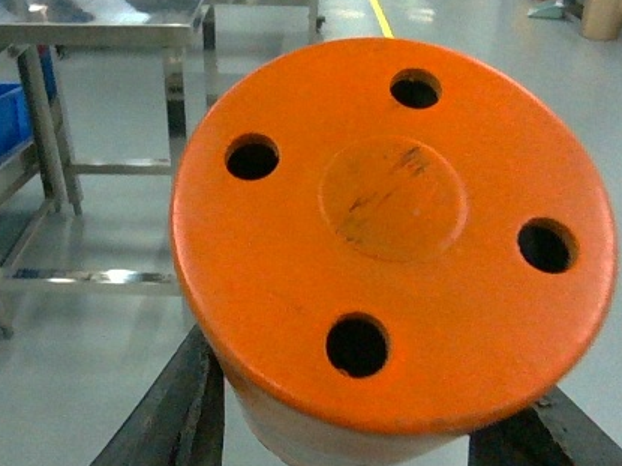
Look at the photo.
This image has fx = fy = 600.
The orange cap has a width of 0.047m.
